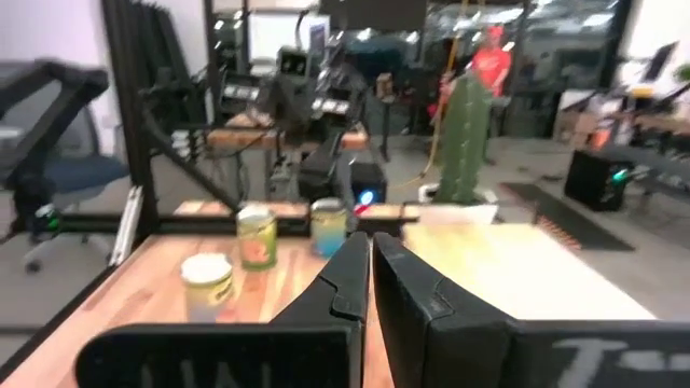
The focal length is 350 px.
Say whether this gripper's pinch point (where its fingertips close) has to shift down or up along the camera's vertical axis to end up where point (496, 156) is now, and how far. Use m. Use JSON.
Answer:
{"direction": "up", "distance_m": 0.402}

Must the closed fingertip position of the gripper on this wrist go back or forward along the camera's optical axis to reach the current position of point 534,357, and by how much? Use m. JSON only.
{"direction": "back", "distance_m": 0.073}

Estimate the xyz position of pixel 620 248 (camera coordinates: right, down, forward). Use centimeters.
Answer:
(166.9, 32.9, 210.2)

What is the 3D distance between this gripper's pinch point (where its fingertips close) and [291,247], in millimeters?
518

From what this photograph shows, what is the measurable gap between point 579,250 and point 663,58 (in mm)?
2318

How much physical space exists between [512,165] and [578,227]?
3.961 feet

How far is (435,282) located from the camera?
0.07 meters

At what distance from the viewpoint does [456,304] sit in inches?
2.55

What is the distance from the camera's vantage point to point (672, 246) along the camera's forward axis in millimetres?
2126

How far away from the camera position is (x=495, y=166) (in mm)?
3369

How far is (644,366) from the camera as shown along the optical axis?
3.6 centimetres

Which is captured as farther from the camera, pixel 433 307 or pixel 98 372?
pixel 433 307

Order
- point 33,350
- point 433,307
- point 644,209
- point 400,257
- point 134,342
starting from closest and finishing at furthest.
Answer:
point 134,342, point 433,307, point 400,257, point 33,350, point 644,209

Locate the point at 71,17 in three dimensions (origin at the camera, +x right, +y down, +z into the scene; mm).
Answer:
(-2013, -1305, 2590)

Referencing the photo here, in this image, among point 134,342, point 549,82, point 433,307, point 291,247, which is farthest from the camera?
point 549,82

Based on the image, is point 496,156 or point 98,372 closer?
point 98,372

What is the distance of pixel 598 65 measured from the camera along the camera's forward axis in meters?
3.94

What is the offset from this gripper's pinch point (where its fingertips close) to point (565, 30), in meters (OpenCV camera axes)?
(2.439, -1.816, 3.741)

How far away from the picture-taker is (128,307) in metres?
0.47

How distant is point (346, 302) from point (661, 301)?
2.27 m

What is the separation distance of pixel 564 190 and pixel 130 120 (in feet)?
10.45

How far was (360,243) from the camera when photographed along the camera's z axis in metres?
0.10

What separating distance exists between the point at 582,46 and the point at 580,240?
112.09 inches

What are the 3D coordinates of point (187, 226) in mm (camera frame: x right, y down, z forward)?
(-292, 62, 658)

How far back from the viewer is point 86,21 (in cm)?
262.3

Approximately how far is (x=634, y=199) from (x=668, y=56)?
4.677 ft
